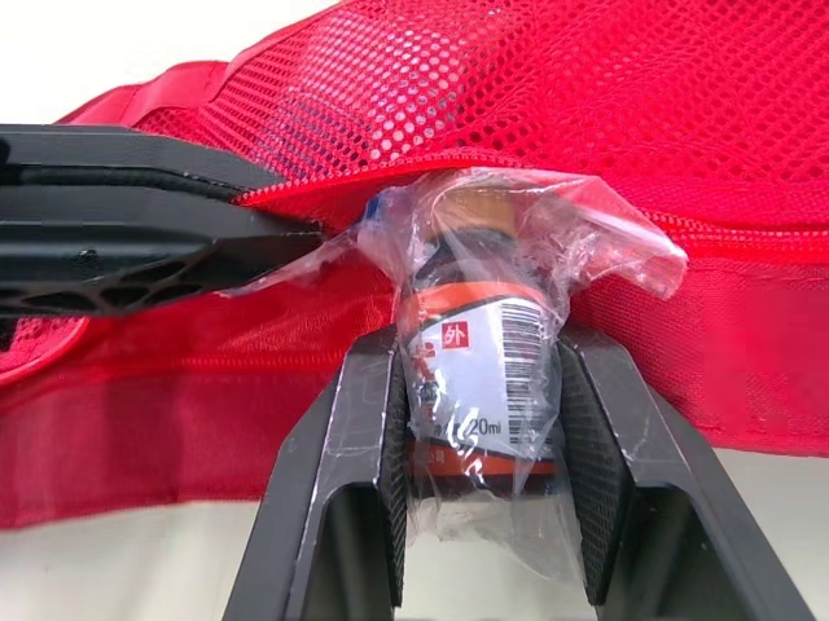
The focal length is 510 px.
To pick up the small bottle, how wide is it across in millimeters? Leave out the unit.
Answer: 21
